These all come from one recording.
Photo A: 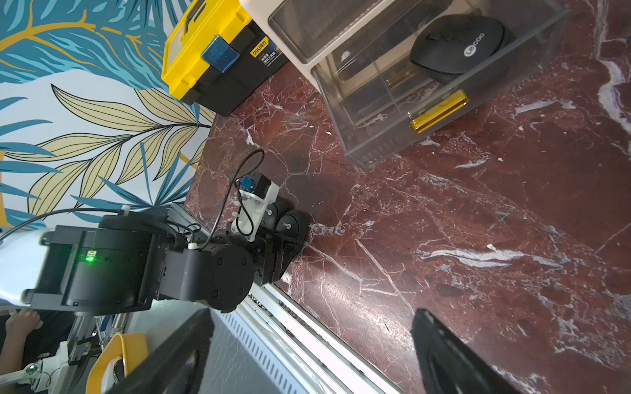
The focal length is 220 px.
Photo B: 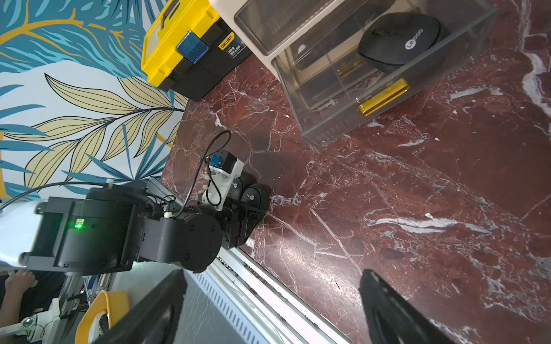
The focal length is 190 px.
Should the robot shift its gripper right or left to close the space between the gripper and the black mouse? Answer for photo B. Right.
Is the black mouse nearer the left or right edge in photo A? Right.
